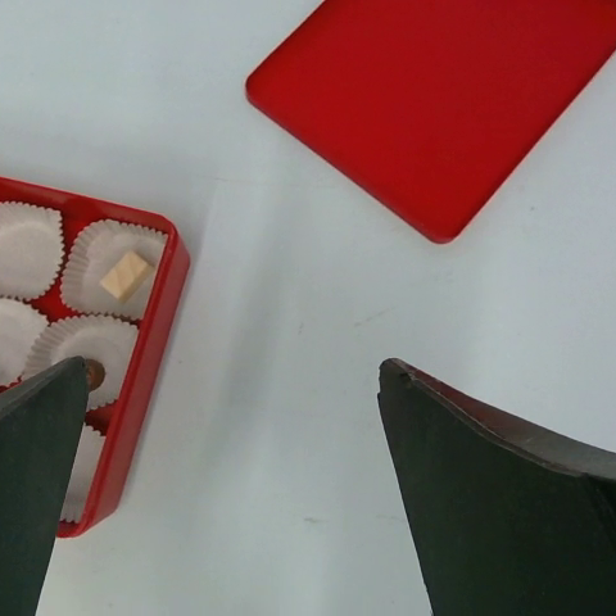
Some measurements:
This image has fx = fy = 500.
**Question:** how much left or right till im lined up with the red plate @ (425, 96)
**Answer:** 14.6 cm to the right.

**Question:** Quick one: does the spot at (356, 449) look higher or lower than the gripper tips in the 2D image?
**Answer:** Lower.

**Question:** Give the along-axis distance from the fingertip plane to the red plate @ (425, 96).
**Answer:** 28.6 cm.

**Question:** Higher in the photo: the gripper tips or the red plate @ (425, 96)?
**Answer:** The red plate @ (425, 96).

